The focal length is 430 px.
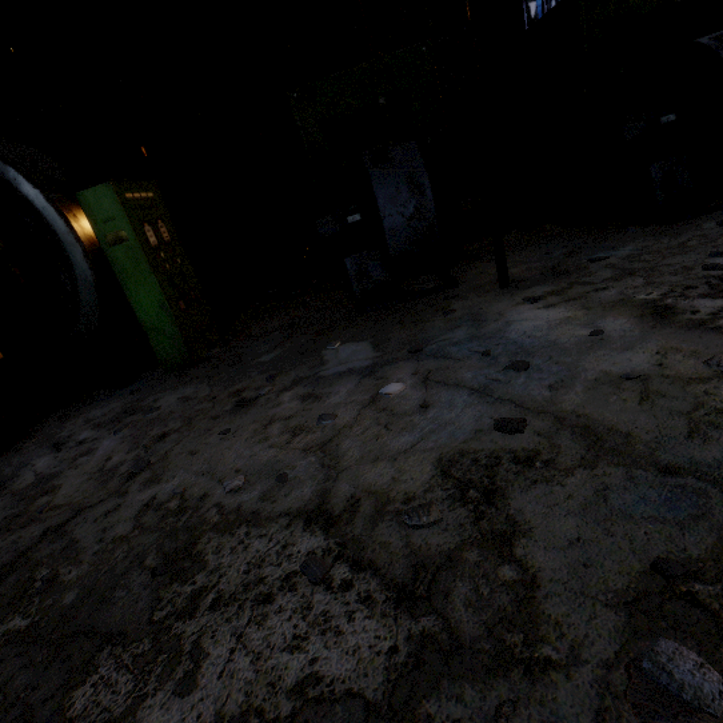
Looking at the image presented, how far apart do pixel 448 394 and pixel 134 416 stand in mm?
3534

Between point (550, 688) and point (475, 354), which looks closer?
point (550, 688)

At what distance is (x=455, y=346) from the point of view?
4.02 metres

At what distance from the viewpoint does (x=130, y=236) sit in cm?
509

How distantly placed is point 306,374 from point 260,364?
36.4 inches

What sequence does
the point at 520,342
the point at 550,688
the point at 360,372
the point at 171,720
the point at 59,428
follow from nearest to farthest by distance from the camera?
the point at 550,688 → the point at 171,720 → the point at 520,342 → the point at 360,372 → the point at 59,428

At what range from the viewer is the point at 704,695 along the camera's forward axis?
4.19 ft

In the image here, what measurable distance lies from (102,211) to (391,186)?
3470mm

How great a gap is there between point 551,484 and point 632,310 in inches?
88.9

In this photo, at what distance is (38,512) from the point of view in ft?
10.8

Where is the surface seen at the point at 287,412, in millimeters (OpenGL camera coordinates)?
(-657, -453, -3722)

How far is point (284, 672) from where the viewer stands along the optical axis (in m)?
1.66

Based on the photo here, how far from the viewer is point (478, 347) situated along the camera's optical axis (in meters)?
3.86

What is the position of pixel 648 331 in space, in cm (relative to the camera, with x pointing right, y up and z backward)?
(214, 22, -331)

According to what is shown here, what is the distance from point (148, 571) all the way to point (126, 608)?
0.23 m

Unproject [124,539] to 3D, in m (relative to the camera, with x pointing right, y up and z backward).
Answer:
(-1.55, -1.16, -2.70)

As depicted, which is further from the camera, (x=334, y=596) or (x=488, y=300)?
(x=488, y=300)

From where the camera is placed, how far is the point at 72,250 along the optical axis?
5101mm

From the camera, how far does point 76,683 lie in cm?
185

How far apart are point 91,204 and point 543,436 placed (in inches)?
213

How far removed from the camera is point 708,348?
2898 mm

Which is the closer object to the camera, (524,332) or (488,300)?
(524,332)

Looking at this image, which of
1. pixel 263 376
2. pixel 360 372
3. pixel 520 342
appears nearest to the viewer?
pixel 520 342
